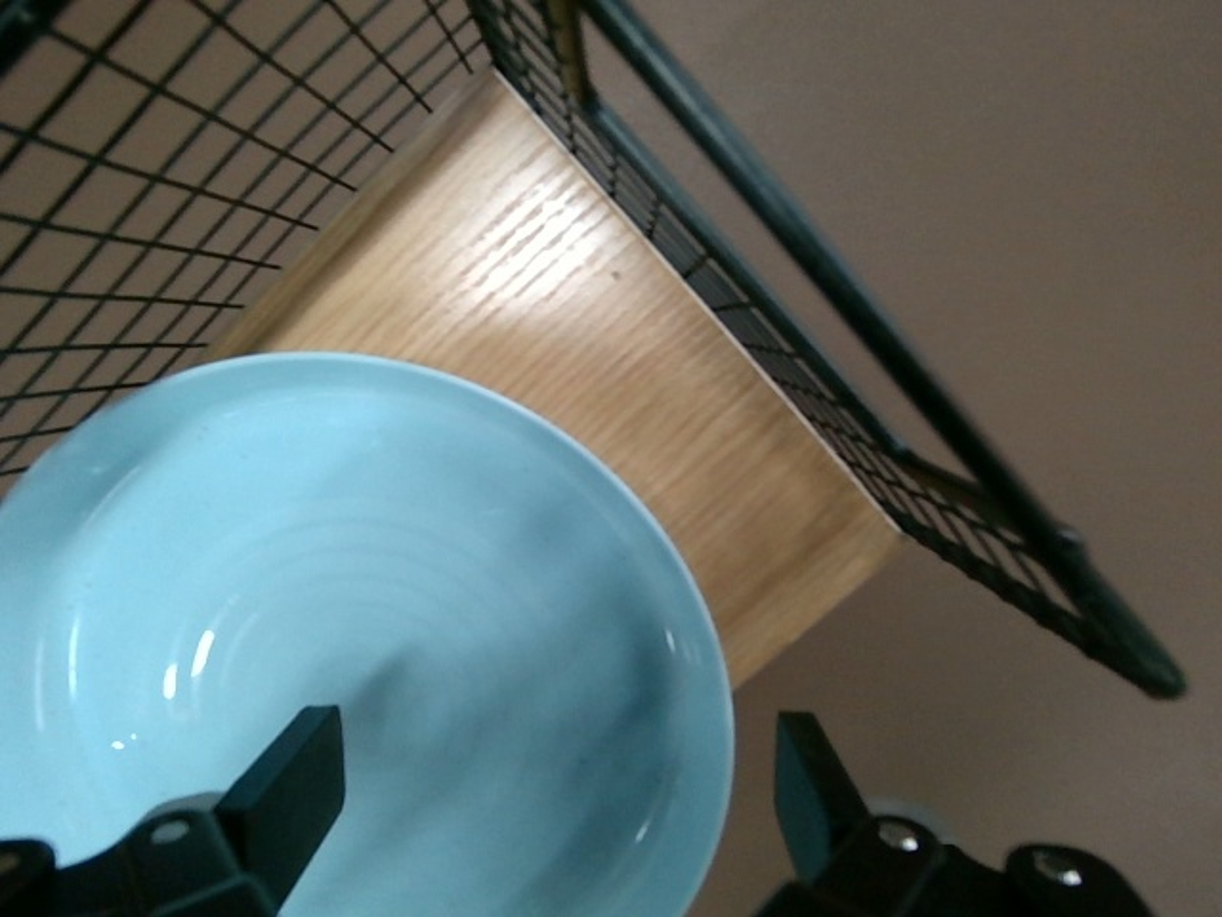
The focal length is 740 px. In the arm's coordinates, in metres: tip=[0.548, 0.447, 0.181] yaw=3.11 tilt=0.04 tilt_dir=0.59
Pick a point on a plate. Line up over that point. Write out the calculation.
Plate: at (270, 535)
Where the gripper would land: (574, 691)
Offset right in the image ≈ -0.071 m
Offset up in the image ≈ 0.041 m
Image right, in the arm's axes = (cos(yaw), sin(yaw)) = (cos(3.11), sin(3.11)) = (-1.000, 0.032)
Image up, in the arm's axes = (-sin(yaw), cos(yaw)) = (-0.032, -1.000)
Move = offset right × image right + offset up × image up = -0.071 × (-1.000, 0.032) + 0.041 × (-0.032, -1.000) = (0.070, -0.043) m
Goal = tip + move = (0.548, 0.447) + (0.070, -0.043) = (0.618, 0.404) m
Distance to move = √(0.070² + (-0.043)²) = 0.082 m
Lined up to begin with (within 0.02 m)? 0.082 ≥ 0.02, so no
